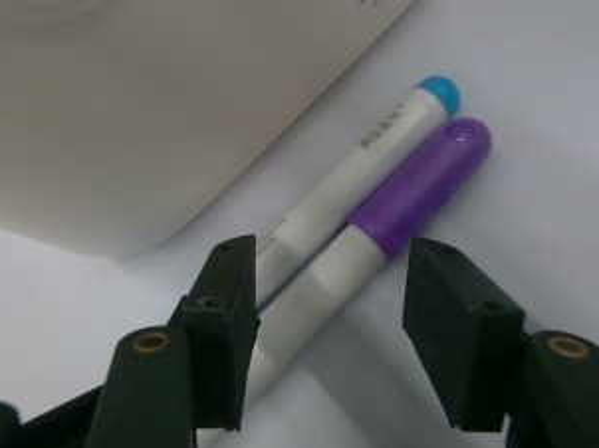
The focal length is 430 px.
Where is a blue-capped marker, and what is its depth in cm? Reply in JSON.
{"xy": [314, 219], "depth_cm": 12.3}
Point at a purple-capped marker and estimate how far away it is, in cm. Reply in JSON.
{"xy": [413, 193], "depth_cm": 11.9}
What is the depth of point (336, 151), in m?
0.142
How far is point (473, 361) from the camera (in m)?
0.069
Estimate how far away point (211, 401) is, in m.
0.072
